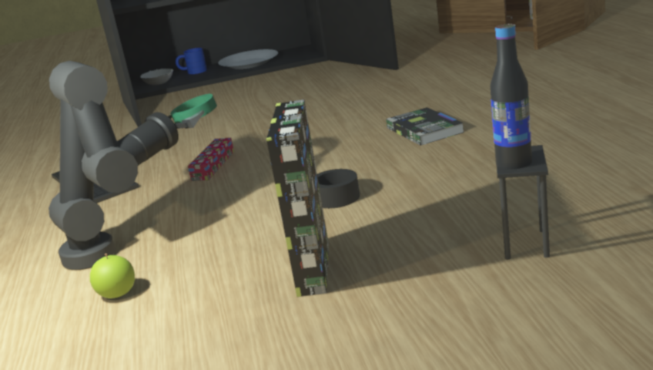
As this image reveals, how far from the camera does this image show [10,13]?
14.344ft

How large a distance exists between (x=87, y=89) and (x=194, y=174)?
48.5 centimetres

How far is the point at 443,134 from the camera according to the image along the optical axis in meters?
1.928

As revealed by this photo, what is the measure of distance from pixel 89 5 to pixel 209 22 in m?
1.771

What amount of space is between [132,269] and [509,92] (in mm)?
738

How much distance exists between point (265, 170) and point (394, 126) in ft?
1.199

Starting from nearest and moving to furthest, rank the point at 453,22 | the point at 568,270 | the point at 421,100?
the point at 568,270
the point at 421,100
the point at 453,22

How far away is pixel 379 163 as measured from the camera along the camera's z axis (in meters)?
1.845

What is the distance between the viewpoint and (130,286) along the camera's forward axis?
1415mm

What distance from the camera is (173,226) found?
1.686m

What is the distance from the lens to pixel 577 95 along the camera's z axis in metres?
2.079

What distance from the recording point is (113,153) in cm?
146.4

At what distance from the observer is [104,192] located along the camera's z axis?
6.253 ft

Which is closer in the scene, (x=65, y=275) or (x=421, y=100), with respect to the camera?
(x=65, y=275)

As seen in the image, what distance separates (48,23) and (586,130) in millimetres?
3501

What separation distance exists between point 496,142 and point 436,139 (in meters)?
0.646

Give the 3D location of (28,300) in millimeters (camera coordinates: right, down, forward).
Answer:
(-566, 218, 1470)

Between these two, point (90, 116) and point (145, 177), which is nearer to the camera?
point (90, 116)

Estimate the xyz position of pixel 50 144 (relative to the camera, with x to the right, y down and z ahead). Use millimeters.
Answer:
(-860, -126, 2413)

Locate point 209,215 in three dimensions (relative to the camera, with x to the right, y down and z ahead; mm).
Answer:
(-258, 67, 1710)

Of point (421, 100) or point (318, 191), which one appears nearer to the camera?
point (318, 191)

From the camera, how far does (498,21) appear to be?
2.849 m

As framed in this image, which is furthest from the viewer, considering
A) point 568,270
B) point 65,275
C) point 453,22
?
point 453,22
